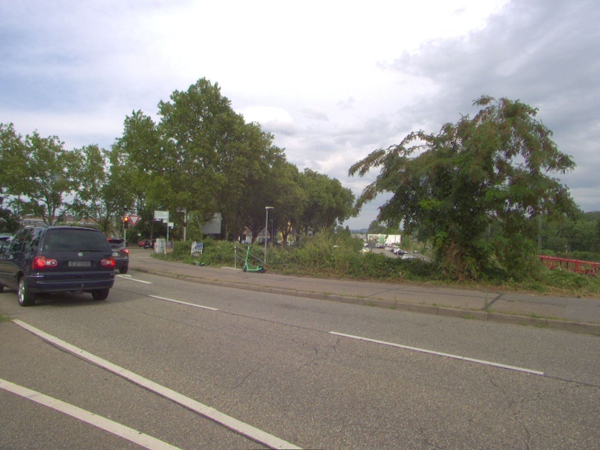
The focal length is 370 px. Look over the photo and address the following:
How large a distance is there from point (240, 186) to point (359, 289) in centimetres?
3743

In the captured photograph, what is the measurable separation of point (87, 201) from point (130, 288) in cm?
5316

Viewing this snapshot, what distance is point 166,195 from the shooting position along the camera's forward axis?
3993 centimetres

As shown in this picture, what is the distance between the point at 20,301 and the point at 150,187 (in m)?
34.5

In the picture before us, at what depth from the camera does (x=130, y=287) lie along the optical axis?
1131 cm

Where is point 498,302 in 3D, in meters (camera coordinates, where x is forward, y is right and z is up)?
(9.01, 4.76, -1.79)

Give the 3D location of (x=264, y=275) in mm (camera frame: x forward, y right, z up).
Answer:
(15410, -1529, -2028)

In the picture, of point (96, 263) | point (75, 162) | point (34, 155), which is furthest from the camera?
point (75, 162)

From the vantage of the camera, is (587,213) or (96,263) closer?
(96,263)

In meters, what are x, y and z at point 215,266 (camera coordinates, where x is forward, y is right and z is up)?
(19.24, -4.47, -2.10)

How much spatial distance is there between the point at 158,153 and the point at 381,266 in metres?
35.4

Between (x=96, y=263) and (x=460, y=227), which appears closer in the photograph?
(x=96, y=263)

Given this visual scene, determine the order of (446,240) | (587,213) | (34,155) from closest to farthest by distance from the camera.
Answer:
(587,213) → (446,240) → (34,155)

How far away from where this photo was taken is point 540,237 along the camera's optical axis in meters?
11.4

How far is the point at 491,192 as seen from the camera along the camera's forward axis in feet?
35.4

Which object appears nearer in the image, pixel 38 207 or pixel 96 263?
pixel 96 263

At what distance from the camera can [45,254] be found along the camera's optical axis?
7.37 metres

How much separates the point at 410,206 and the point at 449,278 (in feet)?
8.70

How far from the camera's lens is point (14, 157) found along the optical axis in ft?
143

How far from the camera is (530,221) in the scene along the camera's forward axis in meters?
11.5

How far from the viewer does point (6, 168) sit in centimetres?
4198

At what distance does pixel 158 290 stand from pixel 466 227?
9.76m

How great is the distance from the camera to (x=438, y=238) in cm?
1262
